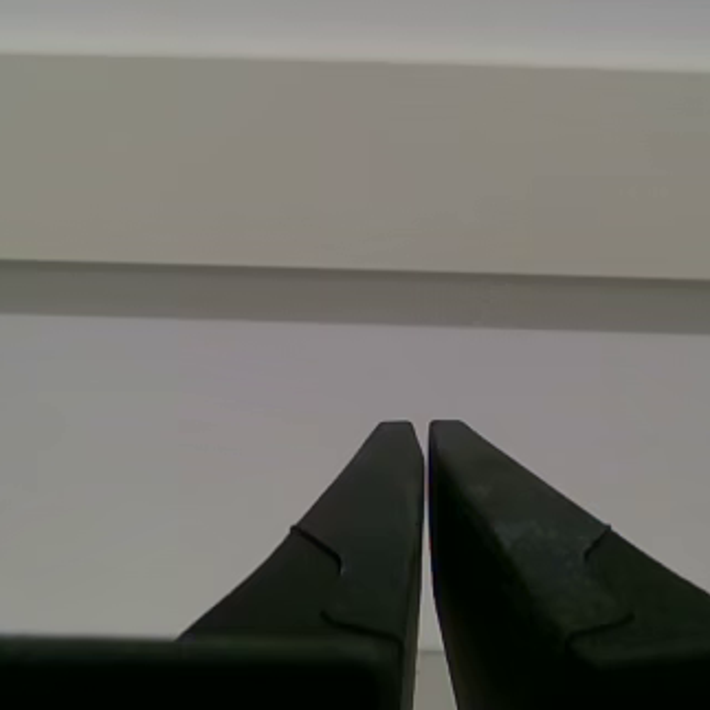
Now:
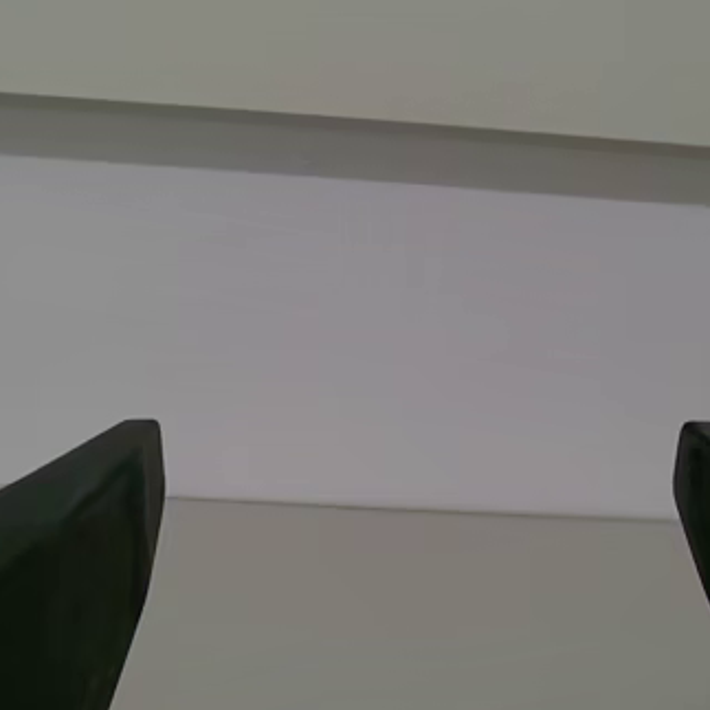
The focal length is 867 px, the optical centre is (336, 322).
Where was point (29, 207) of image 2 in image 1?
[87, 365]
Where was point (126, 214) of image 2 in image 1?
[178, 368]
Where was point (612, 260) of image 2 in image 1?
[657, 394]
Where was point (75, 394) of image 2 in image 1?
[131, 544]
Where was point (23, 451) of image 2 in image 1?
[79, 602]
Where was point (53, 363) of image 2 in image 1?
[109, 514]
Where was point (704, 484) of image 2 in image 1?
on the gripper
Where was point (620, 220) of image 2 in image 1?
[662, 355]
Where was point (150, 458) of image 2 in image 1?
on the gripper
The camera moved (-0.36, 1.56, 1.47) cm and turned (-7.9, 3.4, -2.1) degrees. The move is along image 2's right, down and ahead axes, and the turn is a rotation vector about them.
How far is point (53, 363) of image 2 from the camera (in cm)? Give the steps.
Same point in image 1: (109, 514)
Lens distortion: small
Without the rotation = (109, 514) rotated by (7.9, -3.4, 2.1) degrees = (53, 385)
Parallax in y = 385 - 363 = 22 px
Pixels from centre = 385 - 322 = 63 px
Depth = (focal length · move down - pixels from centre · move ahead) / parallax = (867 · 1.56 - 63 · 1.47) / 22 = (1352.52 - 92.61) / 22 = 1259.91 / 22 = 57.3 cm
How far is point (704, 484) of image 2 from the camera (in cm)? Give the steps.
Same point in image 1: it moves with the camera, so can't triangulate
Depth ≈ 9.8 cm
